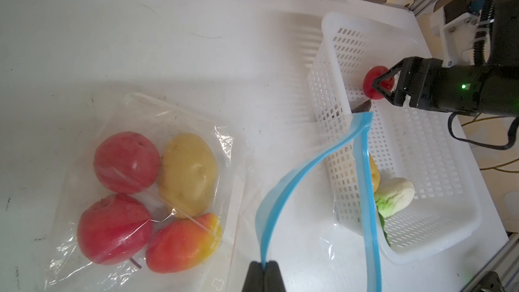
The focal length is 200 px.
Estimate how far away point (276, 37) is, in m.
0.400
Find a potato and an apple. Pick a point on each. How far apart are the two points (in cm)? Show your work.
Potato: at (188, 177), depth ≈ 22.4 cm
Apple: at (127, 160), depth ≈ 20.3 cm
Difference in the image plane ≈ 5.6 cm
Depth difference = 22.4 − 20.3 = 2.1 cm
Distance = √(difference in the image plane² + depth difference²) = √(5.6² + 2.1²) = 6.0 cm
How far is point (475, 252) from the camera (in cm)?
48.5
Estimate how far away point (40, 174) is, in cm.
21.7
